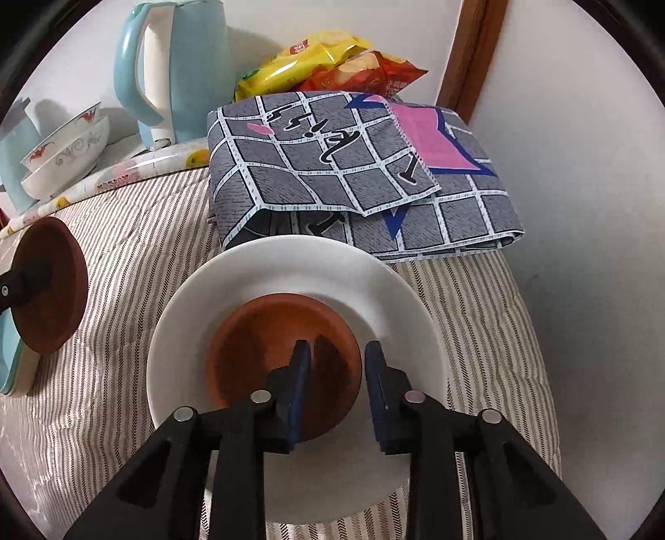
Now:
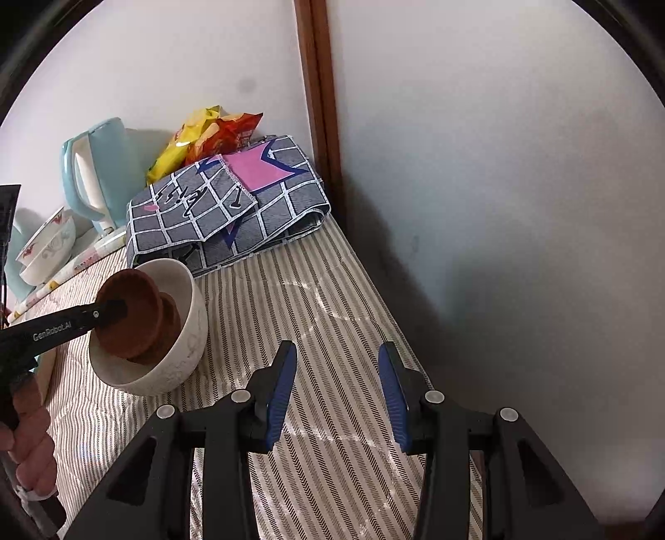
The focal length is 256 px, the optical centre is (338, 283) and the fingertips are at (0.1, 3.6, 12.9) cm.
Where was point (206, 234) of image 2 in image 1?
[367, 206]
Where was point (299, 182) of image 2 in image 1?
[491, 186]
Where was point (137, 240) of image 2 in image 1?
[255, 178]
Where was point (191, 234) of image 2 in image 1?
[343, 196]
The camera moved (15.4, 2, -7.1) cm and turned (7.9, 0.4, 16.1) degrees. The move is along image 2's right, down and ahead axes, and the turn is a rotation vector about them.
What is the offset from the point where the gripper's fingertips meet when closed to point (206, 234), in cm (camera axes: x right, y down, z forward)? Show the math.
Same point in image 1: (367, 206)
Lens distortion: too large to triangulate
Estimated depth ≈ 25.6 cm
Right of the camera ≈ -14.7 cm
Down from the camera ≈ -5.5 cm
Offset = (right, down, depth) − fingertips = (-14.7, -5.5, 25.6) − (0.1, 3.6, 12.9) = (-14.8, -9.1, 12.7) cm
If I closed now, would that point be between the fingertips? no
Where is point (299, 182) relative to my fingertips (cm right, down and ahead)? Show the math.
Same point in image 1: (491, 186)
Lens distortion: too large to triangulate
Estimated depth ≈ 27.2 cm
Right of the camera ≈ -4.4 cm
Down from the camera ≈ -11.5 cm
Offset = (right, down, depth) − fingertips = (-4.4, -11.5, 27.2) − (0.1, 3.6, 12.9) = (-4.5, -15.1, 14.3) cm
If I closed now, would that point be between the fingertips? no
